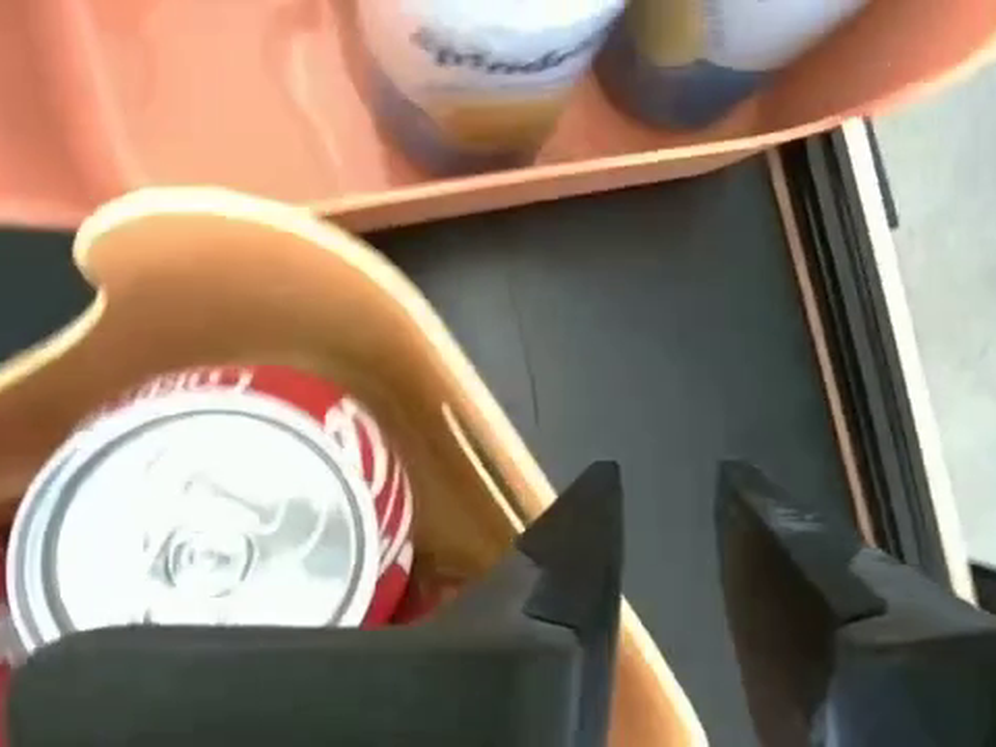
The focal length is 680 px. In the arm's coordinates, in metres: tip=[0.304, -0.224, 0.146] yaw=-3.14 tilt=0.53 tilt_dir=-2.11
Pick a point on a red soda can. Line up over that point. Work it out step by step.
Red soda can: at (142, 499)
Spot straight below the gripper: (513, 461)
Error right in the picture ≈ -0.080 m
Error up in the picture ≈ -0.002 m
Picture right, in the arm's axes = (cos(yaw), sin(yaw)) = (cos(-3.14), sin(-3.14)) = (-1.000, -0.002)
Picture up, in the arm's axes = (-sin(yaw), cos(yaw)) = (0.002, -1.000)
Move = error right × picture right + error up × picture up = -0.080 × (-1.000, -0.002) + (-0.002) × (0.002, -1.000) = (0.080, 0.002) m
New position = tip + move = (0.304, -0.224) + (0.080, 0.002) = (0.384, -0.222) m
Length of the move = √(0.080² + 0.002²) = 0.080 m
Lined up to begin with (within 0.02 m)? 0.080 ≥ 0.02, so no
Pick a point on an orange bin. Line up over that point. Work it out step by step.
Orange bin: at (104, 96)
Spot straight below the gripper: (513, 461)
Error right in the picture ≈ -0.136 m
Error up in the picture ≈ 0.116 m
Picture right, in the arm's axes = (cos(yaw), sin(yaw)) = (cos(-3.14), sin(-3.14)) = (-1.000, -0.002)
Picture up, in the arm's axes = (-sin(yaw), cos(yaw)) = (0.002, -1.000)
Move = error right × picture right + error up × picture up = -0.136 × (-1.000, -0.002) + 0.116 × (0.002, -1.000) = (0.136, -0.116) m
New position = tip + move = (0.304, -0.224) + (0.136, -0.116) = (0.440, -0.340) m
Length of the move = √(0.136² + (-0.116)²) = 0.179 m
Lined up to begin with (within 0.02 m)? 0.179 ≥ 0.02, so no
